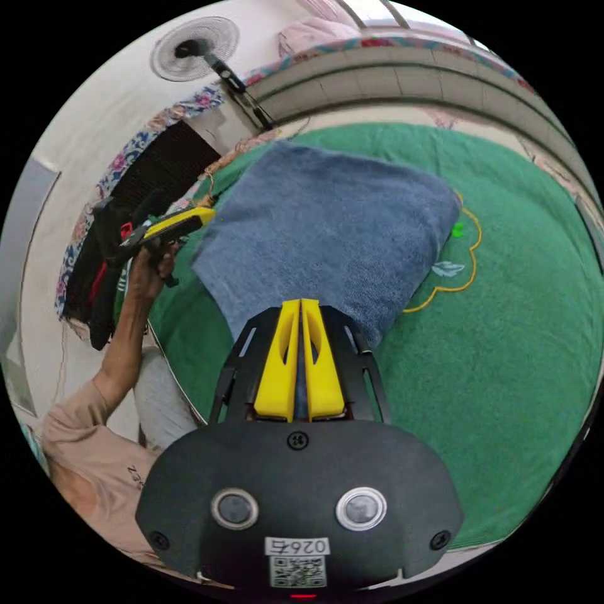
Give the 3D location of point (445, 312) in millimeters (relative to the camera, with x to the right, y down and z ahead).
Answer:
(160, 6, 159)

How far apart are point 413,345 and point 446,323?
4.8 centimetres

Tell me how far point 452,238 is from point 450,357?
0.153m

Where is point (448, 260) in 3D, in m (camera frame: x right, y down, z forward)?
(0.182, -0.058, 0.169)

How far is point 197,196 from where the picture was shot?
0.682m

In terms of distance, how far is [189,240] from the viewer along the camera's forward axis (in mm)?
495

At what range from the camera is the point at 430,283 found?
0.573ft

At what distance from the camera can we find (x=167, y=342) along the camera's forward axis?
15.08 inches

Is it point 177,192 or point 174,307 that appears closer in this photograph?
point 174,307

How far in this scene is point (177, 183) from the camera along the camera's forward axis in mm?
834

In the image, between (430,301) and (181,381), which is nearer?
(430,301)

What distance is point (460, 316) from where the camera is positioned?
150 mm

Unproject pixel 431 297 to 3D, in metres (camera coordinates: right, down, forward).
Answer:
(0.148, -0.011, 0.169)

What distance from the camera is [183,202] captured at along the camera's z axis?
0.760 metres

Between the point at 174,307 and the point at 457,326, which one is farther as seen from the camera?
the point at 174,307

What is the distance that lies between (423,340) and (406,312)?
1.41 inches

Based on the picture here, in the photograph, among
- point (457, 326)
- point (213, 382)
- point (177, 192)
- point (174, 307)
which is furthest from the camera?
point (177, 192)

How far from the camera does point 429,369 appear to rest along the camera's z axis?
0.148 m

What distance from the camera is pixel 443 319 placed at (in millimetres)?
158

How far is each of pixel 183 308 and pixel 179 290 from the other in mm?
72

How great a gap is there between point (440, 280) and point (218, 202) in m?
0.665

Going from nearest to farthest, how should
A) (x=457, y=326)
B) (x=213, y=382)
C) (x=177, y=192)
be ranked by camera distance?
(x=457, y=326) → (x=213, y=382) → (x=177, y=192)

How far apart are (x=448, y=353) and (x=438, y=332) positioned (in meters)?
0.026
